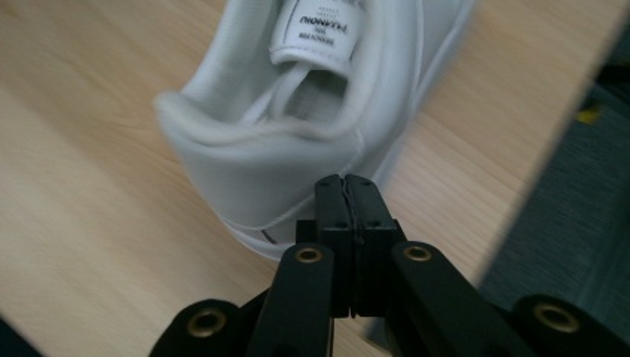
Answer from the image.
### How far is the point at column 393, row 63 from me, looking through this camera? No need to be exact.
Approximately 14cm

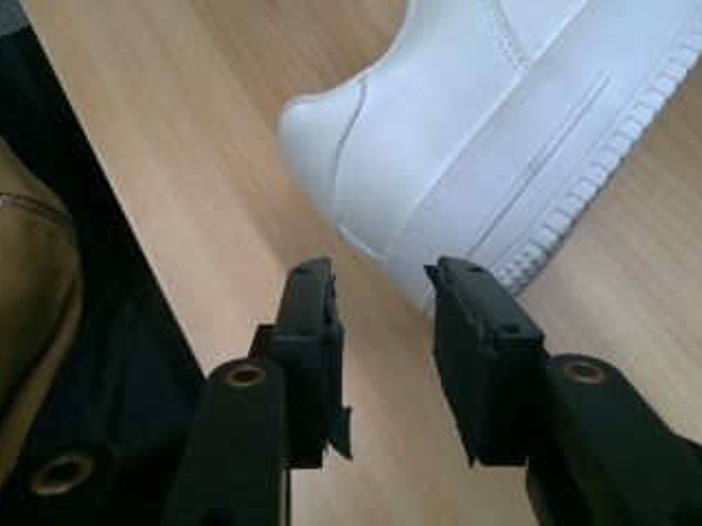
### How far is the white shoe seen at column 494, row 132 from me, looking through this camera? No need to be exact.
Approximately 13cm

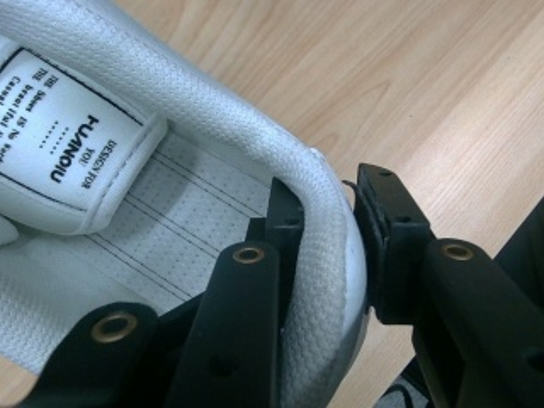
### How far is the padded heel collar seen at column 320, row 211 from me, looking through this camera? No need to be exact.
Approximately 9cm

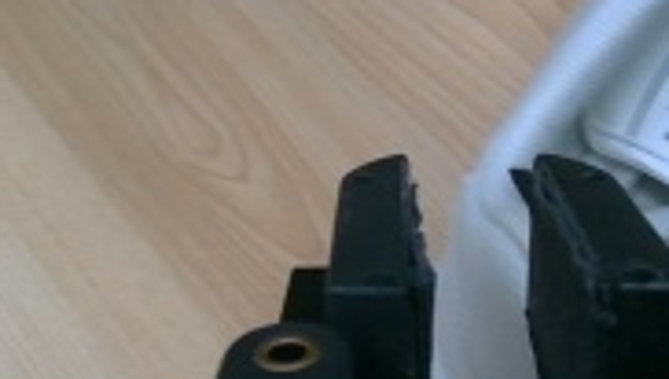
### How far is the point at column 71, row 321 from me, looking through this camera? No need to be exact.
Approximately 24cm

